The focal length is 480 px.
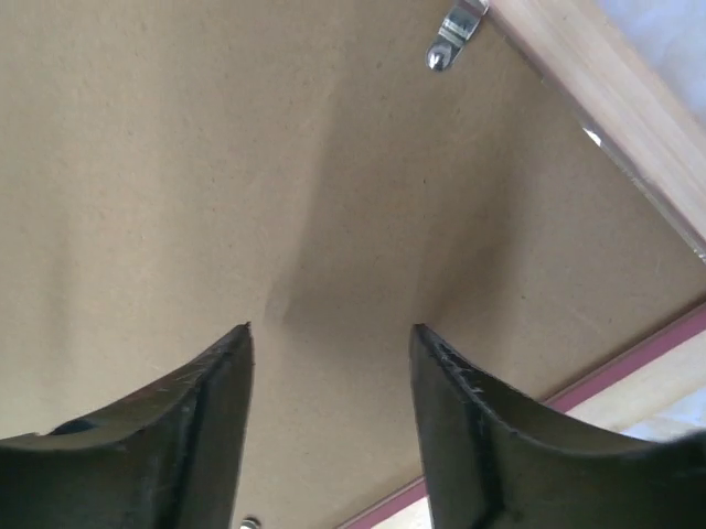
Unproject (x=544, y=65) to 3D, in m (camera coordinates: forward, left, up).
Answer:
(0.129, -0.052, 0.054)

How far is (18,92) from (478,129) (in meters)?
0.156

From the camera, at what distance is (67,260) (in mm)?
183

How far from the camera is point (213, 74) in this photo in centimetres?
14.7

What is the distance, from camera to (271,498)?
0.681 feet

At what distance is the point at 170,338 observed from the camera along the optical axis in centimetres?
18.7

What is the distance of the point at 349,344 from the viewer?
0.172m

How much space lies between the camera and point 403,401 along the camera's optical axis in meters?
0.176

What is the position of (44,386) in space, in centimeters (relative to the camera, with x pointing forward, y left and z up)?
(21.0, 13.9, -5.5)

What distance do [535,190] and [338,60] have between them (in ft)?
0.227

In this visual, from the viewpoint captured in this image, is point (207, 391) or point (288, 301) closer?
point (207, 391)

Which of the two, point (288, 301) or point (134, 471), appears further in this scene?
point (288, 301)

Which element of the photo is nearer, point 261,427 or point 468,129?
point 468,129

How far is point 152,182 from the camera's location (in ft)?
0.539

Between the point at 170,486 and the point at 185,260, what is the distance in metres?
0.110

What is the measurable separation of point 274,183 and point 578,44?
9.6 centimetres

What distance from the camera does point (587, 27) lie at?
12.4 centimetres

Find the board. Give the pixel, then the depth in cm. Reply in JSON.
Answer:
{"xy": [97, 165], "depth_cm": 16.6}
